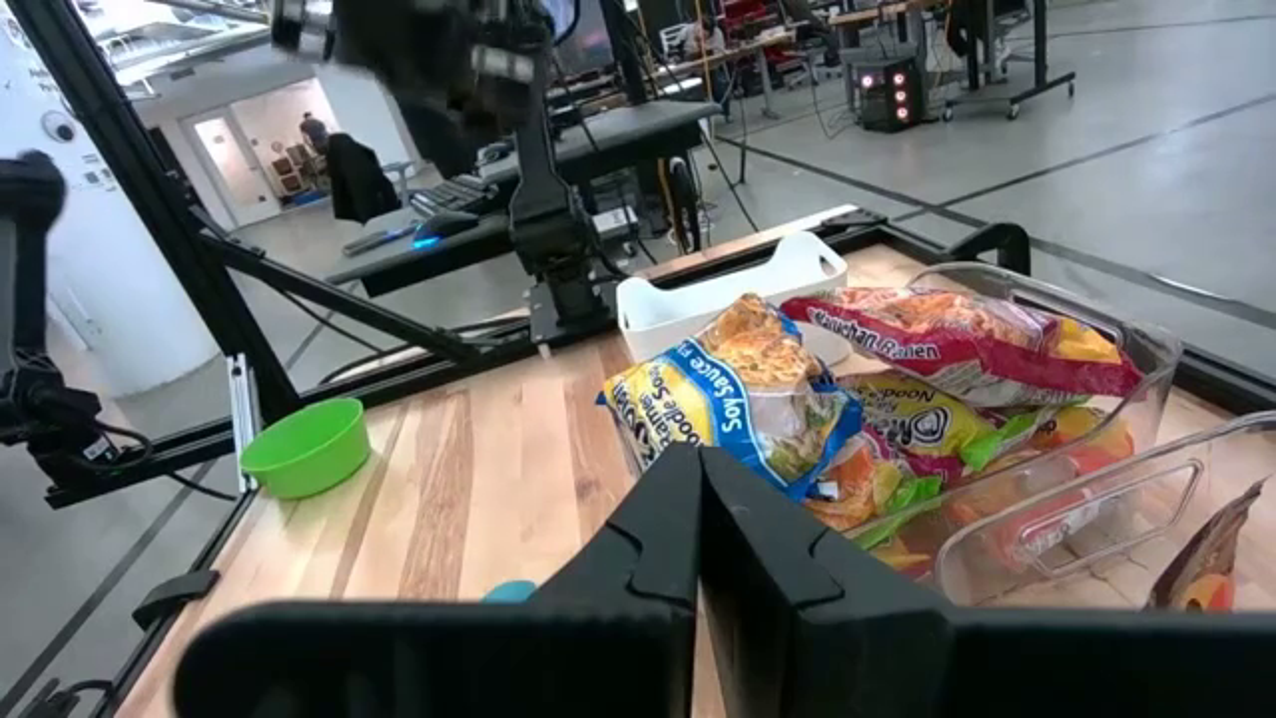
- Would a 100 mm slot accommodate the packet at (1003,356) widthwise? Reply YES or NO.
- YES.
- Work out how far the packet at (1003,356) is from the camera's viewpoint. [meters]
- It's 0.280 m away.
